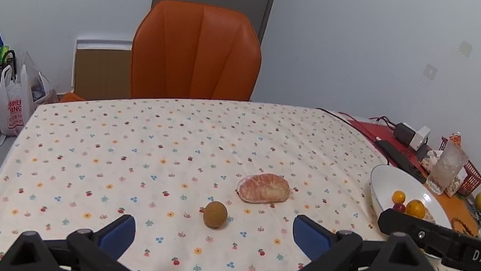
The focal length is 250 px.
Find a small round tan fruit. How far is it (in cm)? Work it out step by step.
Location: (215, 214)
Edge pixels: (205, 224), (224, 205)
Apparent span = √((224 − 205)² + (224 − 205)²) = 27 px
Actual span ≈ 2.7 cm
Distance from the camera = focal length × actual span ÷ apparent span = 250 × 2.7 ÷ 27 = 25.0 cm
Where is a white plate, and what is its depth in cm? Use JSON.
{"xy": [388, 179], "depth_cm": 36.9}
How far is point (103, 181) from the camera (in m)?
0.271
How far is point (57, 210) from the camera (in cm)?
22.3
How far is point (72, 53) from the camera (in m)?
1.435
